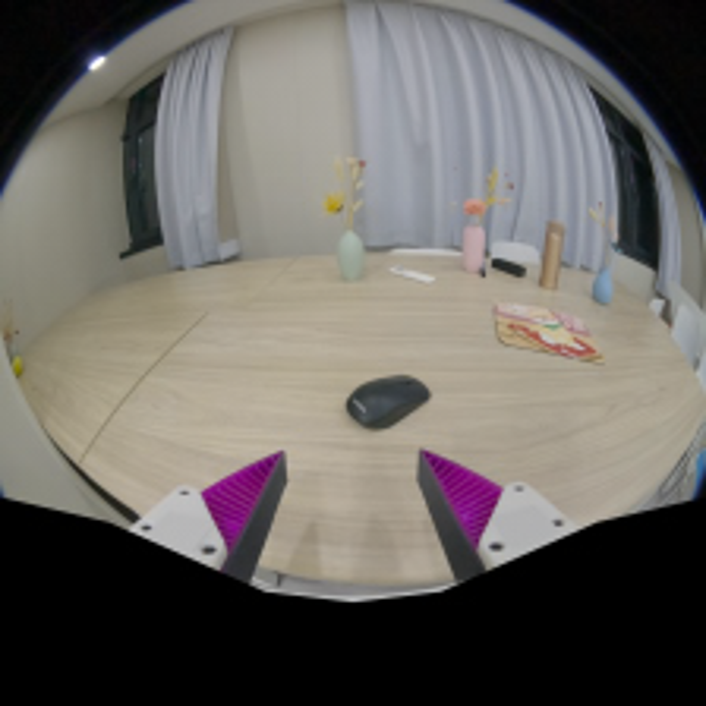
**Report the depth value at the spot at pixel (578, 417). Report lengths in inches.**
10.9 in

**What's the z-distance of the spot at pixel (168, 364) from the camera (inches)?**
17.1 in

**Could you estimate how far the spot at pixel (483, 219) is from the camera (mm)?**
1171 mm

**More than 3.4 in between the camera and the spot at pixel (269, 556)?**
yes

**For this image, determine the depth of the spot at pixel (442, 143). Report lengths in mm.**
956 mm

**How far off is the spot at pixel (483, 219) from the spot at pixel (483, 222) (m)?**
0.017 m

